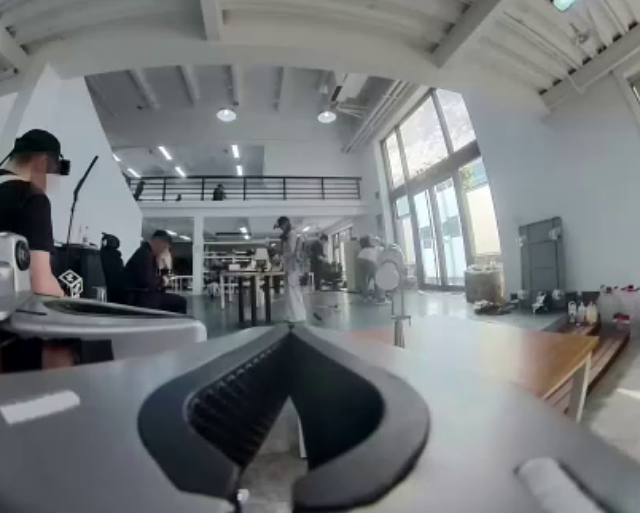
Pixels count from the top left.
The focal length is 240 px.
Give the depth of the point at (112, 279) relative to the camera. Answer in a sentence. In this image, the depth of the point at (112, 279) is roughly 1.85 meters.
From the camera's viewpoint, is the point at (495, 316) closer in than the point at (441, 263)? Yes
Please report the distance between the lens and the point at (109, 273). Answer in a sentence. The camera sees the point at (109, 273) at a depth of 1.83 meters.
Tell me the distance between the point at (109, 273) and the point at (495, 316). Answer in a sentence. The vector from the point at (109, 273) to the point at (495, 316) has a length of 4.48 meters.
